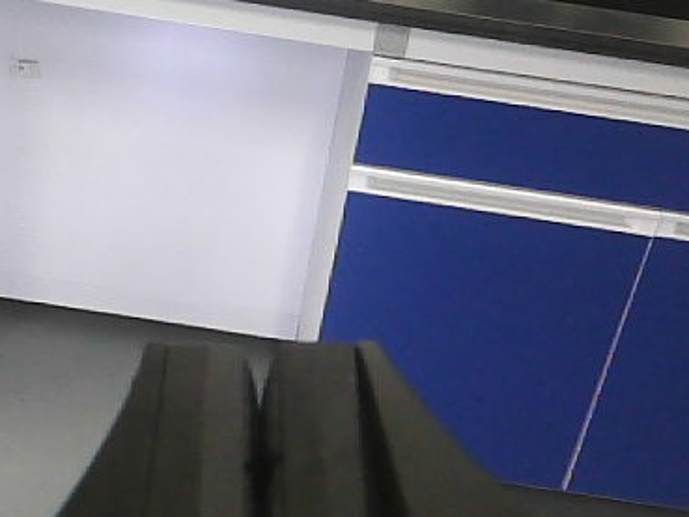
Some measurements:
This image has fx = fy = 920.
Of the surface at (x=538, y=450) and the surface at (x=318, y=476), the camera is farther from the surface at (x=538, y=450).
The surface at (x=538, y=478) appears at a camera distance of 1.4 meters.
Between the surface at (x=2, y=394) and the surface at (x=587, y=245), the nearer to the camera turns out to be the surface at (x=587, y=245).
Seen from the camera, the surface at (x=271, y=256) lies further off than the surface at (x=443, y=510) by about 1.6 meters.
